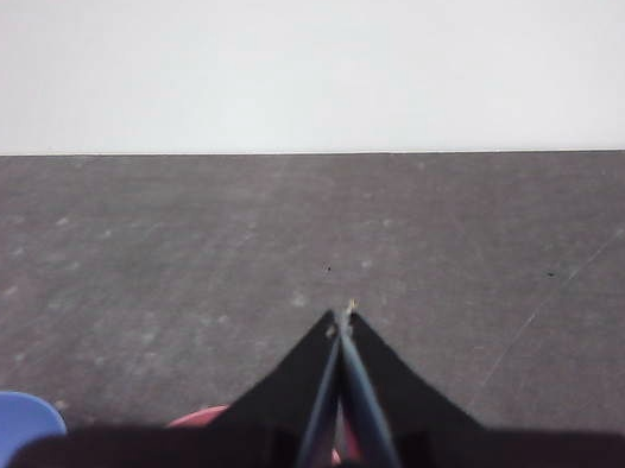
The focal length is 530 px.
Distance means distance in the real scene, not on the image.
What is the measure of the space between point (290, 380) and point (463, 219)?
0.567 metres

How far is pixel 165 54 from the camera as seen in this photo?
2.555 feet

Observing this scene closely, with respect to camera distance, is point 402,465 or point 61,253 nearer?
point 402,465

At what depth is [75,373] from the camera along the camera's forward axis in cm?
48.5

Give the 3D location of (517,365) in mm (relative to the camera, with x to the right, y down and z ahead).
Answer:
(170, 109, 440)

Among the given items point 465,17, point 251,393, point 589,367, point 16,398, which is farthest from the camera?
point 465,17

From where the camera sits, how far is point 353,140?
805 millimetres

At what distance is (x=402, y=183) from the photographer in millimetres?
716

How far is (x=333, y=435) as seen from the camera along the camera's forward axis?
0.380ft

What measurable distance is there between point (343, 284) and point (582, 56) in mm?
451

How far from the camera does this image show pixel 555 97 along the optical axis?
720 mm

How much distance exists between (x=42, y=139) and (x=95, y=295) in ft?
1.426

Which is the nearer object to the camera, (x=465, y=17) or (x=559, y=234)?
(x=559, y=234)

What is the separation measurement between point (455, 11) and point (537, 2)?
10.1cm

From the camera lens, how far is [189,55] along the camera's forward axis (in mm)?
773

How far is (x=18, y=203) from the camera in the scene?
0.767 m

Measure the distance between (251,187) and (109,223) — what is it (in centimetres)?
18.7

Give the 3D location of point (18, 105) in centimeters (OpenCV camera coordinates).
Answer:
(-45.9, -20.3, 86.4)

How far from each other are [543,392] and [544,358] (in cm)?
3.6

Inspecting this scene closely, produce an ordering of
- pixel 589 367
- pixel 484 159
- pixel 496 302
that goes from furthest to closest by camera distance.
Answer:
1. pixel 484 159
2. pixel 496 302
3. pixel 589 367

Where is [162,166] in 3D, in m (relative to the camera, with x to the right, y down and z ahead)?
(-0.228, -0.102, 0.826)

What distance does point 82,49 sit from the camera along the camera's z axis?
79.5 cm

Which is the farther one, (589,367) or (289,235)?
(289,235)
